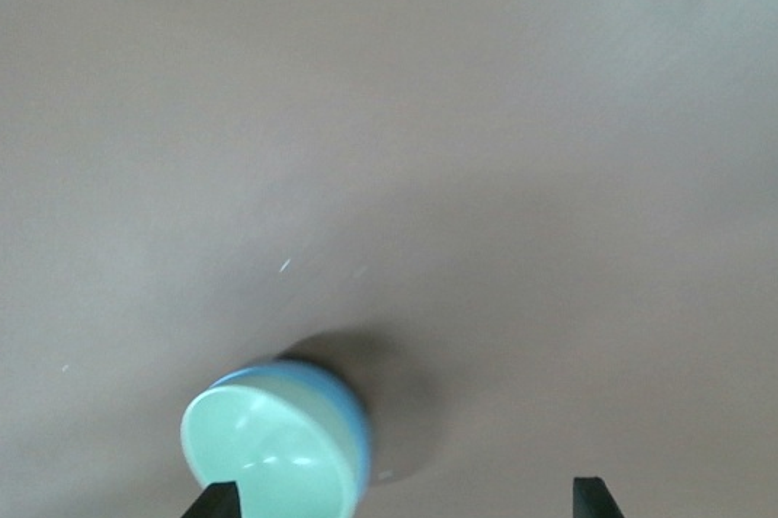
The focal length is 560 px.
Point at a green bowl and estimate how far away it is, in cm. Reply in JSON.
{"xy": [265, 467], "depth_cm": 43.6}
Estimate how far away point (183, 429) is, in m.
0.40
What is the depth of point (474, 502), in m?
0.45
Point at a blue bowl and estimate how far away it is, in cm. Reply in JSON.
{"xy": [362, 434], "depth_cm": 40.3}
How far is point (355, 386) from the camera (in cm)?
44.0
